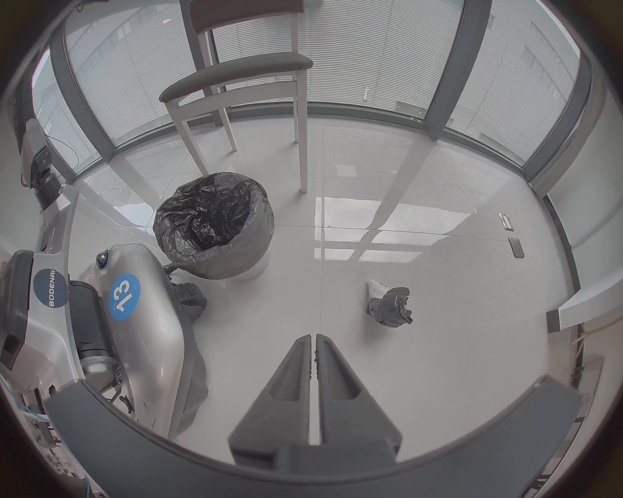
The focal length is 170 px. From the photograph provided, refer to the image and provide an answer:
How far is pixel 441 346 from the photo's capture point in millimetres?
404

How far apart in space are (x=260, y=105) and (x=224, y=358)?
1.384 m

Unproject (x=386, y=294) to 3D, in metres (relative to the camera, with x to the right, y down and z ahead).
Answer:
(0.176, 0.105, 0.364)

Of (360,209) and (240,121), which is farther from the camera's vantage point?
(240,121)

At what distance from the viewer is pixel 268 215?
1.128 feet

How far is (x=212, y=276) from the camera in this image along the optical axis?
311 millimetres

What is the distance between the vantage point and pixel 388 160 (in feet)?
2.451

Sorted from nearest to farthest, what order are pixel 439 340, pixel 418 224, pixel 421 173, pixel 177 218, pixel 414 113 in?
pixel 177 218
pixel 439 340
pixel 418 224
pixel 421 173
pixel 414 113

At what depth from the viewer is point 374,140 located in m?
0.824

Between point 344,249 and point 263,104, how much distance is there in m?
1.130

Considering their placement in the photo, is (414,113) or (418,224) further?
(414,113)

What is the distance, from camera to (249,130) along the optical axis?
33.82 inches

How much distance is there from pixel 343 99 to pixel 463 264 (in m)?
1.184

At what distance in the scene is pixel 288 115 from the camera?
93.0 cm

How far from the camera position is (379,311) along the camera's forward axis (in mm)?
361

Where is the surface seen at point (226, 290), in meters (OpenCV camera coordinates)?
(-0.264, 0.127, 0.480)

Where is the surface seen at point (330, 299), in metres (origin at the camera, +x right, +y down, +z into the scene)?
(0.055, 0.146, 0.475)

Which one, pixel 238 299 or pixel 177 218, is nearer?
pixel 177 218

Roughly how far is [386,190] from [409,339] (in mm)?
569

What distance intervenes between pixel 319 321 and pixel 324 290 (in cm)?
9.0

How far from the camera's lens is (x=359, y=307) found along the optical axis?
0.466 metres

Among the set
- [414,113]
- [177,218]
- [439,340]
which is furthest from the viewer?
[414,113]

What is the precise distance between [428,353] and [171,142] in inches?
72.00
